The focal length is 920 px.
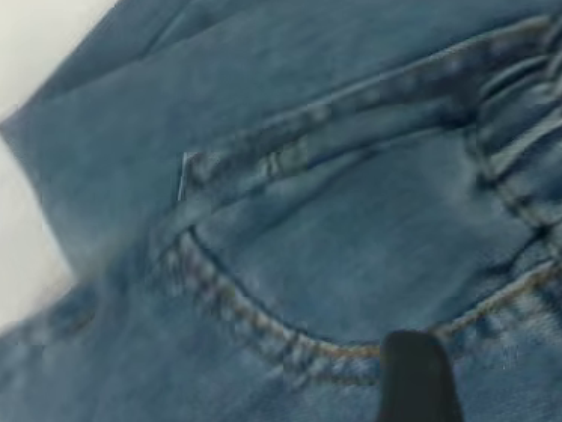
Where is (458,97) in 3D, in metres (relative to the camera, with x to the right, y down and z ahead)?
(0.048, -0.031, 0.249)

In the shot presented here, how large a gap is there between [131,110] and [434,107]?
88mm

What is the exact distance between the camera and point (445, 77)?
248 millimetres

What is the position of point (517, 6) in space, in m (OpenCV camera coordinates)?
(0.063, -0.055, 0.245)

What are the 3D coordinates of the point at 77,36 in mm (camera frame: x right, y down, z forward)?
(-60, -52, 274)

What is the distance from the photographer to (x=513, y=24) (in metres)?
0.245

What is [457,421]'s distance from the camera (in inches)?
4.01

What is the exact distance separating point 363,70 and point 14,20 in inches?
4.22

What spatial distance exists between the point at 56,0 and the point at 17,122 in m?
0.038

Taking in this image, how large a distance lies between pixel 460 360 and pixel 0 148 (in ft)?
0.492

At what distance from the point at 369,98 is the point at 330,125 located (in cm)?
1.3

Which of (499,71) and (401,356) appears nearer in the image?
(401,356)

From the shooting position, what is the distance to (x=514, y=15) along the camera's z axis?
24.5 centimetres

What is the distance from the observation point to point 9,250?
283mm

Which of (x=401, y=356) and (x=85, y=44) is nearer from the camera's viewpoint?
(x=401, y=356)

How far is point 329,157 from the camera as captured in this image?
25.7 cm

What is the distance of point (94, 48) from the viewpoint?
0.273 meters

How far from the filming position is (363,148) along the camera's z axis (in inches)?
10.03

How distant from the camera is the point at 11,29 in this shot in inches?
10.95
